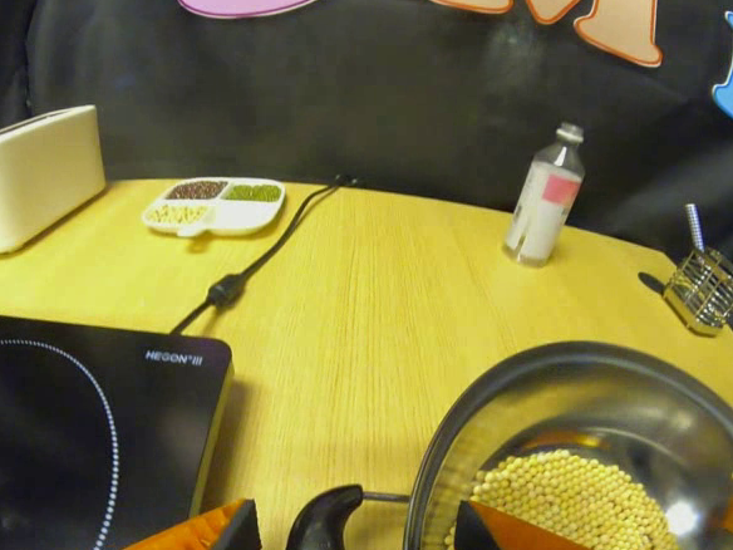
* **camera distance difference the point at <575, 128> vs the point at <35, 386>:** 0.200 m
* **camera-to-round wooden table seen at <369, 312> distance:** 0.325 m
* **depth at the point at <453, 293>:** 0.367 m
